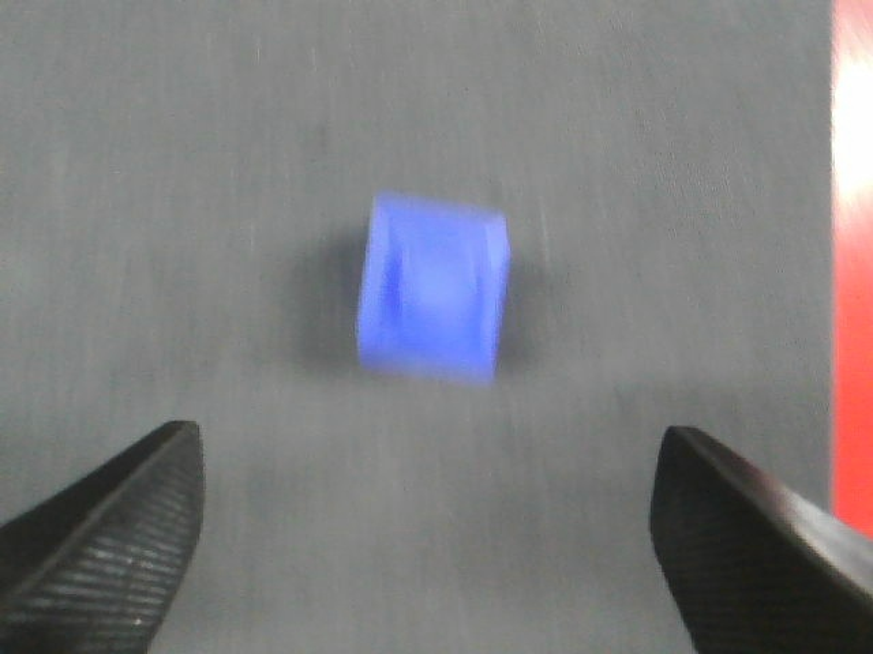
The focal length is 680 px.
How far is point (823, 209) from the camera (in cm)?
30.5
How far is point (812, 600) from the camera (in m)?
0.080
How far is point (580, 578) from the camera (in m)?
0.303
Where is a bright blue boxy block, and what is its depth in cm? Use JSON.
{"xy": [438, 255], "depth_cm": 21.3}
